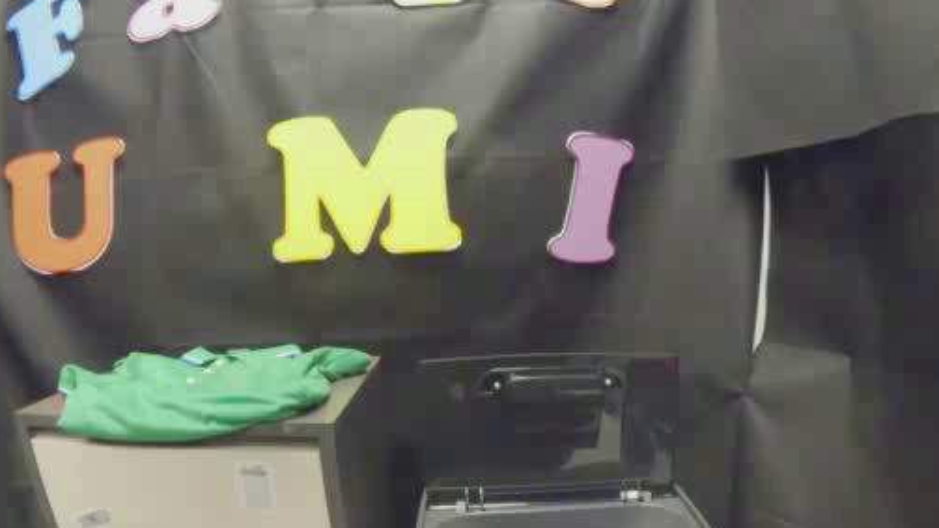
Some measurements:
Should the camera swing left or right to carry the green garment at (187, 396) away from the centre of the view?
Right.
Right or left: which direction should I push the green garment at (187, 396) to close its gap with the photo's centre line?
Right.
